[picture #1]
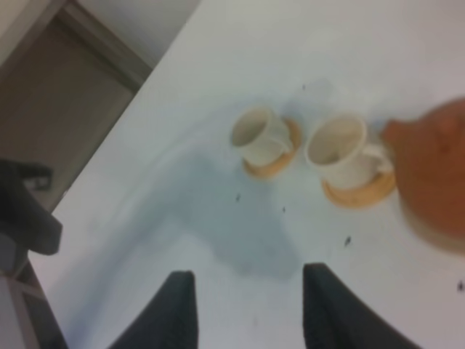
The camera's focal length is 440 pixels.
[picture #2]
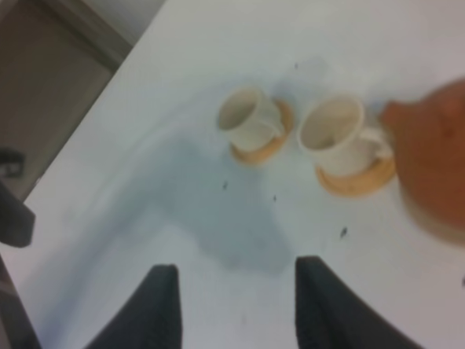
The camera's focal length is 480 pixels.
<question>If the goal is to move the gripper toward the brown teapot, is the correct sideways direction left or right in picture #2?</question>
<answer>right</answer>
